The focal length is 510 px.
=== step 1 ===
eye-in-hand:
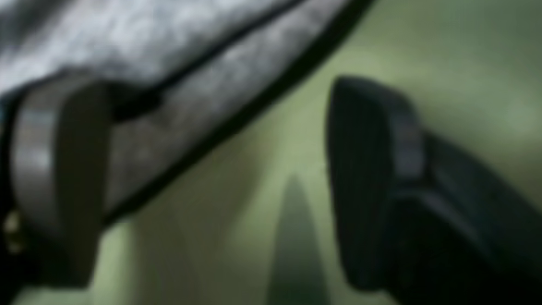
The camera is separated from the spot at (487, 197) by 75 mm.
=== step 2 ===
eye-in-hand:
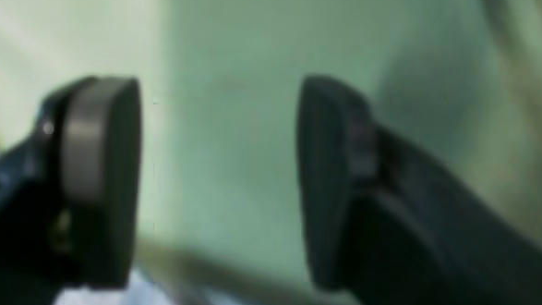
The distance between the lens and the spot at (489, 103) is 177 mm.
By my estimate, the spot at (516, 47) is 183 mm from the camera.
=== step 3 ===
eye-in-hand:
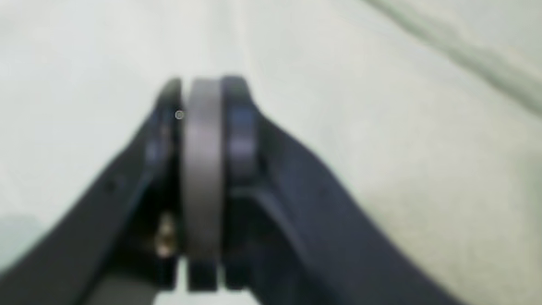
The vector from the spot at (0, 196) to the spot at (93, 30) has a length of 86 mm.
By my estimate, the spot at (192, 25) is 232 mm from the camera.
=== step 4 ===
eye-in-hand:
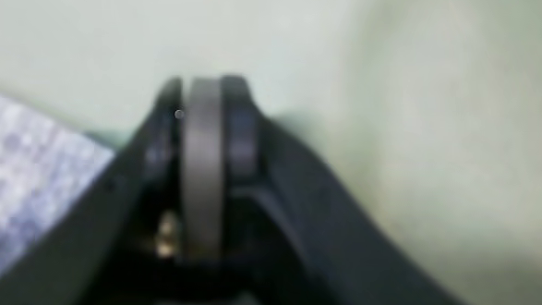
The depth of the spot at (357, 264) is 68 mm.
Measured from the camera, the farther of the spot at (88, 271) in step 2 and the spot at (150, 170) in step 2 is the spot at (150, 170) in step 2.
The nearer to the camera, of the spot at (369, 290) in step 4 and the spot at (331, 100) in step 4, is the spot at (369, 290) in step 4.
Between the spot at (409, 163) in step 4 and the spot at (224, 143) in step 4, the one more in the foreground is the spot at (224, 143) in step 4.
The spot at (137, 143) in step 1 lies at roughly 118 mm from the camera.
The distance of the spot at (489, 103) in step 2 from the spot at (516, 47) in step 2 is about 23 mm.
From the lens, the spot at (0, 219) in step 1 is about 79 mm away.
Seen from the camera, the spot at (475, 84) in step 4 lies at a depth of 149 mm.
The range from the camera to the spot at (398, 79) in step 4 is 148 mm.
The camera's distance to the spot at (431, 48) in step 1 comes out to 139 mm.
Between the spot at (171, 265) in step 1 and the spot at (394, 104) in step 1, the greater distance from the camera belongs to the spot at (171, 265) in step 1.
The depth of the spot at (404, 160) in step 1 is 80 mm.
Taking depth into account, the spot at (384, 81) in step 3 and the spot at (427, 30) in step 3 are 35 mm apart.
